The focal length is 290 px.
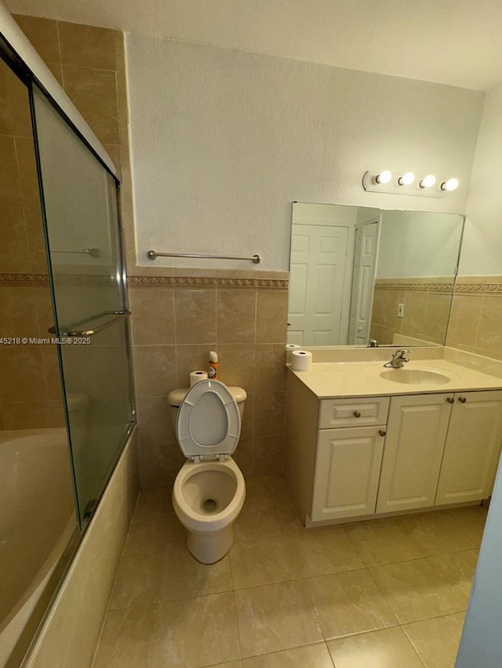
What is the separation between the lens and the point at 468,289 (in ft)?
6.08

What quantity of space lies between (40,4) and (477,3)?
1.83 meters

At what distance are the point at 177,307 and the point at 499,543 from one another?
155 cm

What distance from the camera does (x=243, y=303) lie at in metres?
1.72

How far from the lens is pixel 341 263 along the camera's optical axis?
71.2 inches

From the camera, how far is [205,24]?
1.34 meters

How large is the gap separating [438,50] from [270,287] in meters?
1.41

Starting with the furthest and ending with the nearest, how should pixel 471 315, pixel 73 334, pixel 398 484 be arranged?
pixel 471 315, pixel 398 484, pixel 73 334

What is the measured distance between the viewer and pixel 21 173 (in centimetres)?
140

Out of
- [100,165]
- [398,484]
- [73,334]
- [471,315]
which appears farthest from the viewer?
[471,315]

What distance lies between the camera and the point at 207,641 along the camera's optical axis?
3.48 ft

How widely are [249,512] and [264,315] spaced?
46.8 inches

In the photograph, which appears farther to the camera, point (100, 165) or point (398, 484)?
point (398, 484)

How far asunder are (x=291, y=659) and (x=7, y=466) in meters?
1.41

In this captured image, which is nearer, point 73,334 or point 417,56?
point 73,334

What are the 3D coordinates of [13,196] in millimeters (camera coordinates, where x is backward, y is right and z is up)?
(-1421, -1163, 672)

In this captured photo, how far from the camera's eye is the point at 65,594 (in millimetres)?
818

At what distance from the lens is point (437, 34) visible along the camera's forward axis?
1.36 m

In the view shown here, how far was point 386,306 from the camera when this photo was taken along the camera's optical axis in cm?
195

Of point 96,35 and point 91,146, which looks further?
point 96,35

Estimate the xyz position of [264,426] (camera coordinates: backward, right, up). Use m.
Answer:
(-1.91, 0.09, -0.63)

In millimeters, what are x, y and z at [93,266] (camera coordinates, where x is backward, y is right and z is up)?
(-1245, -683, 289)

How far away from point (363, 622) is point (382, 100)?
259 cm
